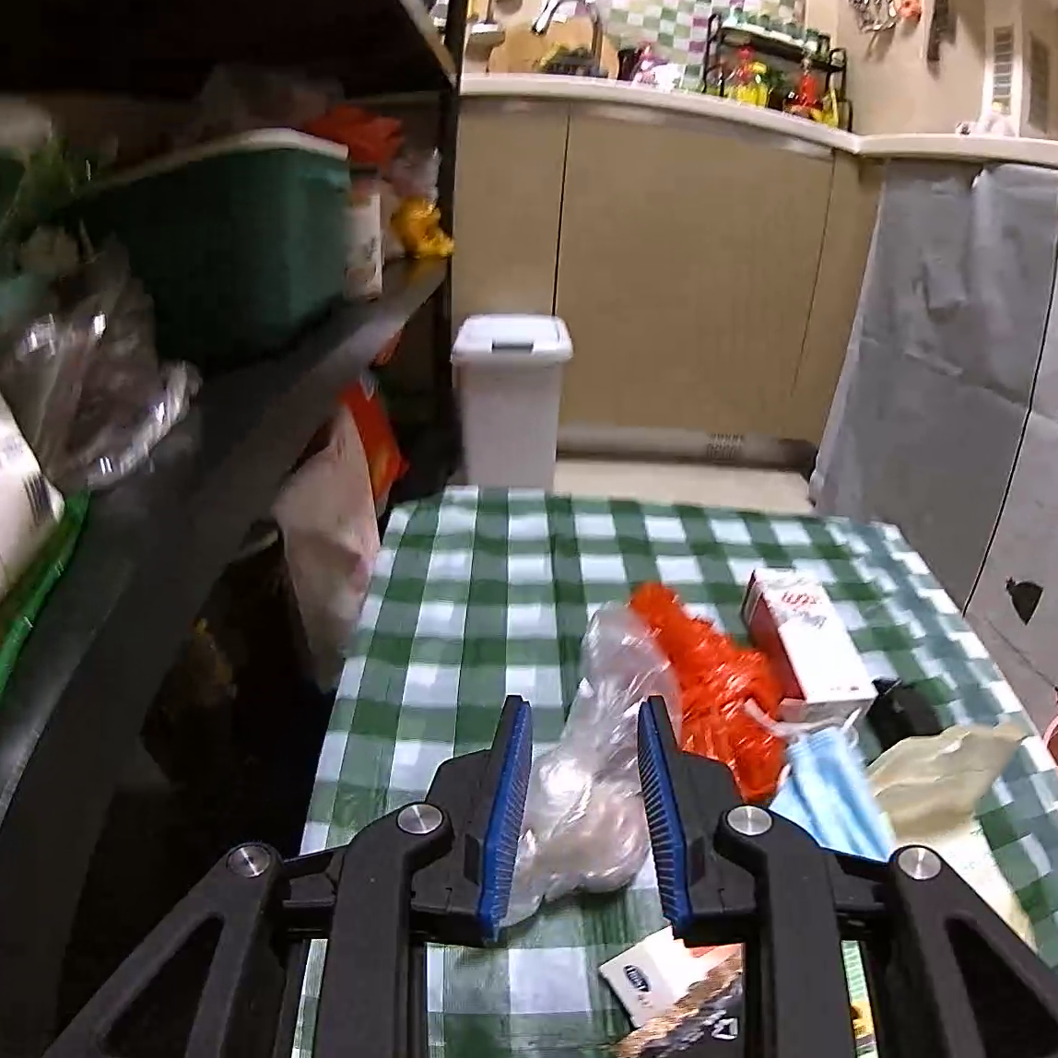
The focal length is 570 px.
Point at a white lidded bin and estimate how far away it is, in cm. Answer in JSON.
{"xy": [511, 404], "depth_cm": 89.7}
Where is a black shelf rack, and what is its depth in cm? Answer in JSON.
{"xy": [218, 413], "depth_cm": 25.2}
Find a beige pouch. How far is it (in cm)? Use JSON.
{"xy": [946, 772], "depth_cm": 23.0}
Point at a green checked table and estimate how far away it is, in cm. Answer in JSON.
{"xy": [476, 616], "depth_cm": 37.5}
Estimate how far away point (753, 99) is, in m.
1.078
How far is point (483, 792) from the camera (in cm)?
8.6
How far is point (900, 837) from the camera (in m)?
0.249
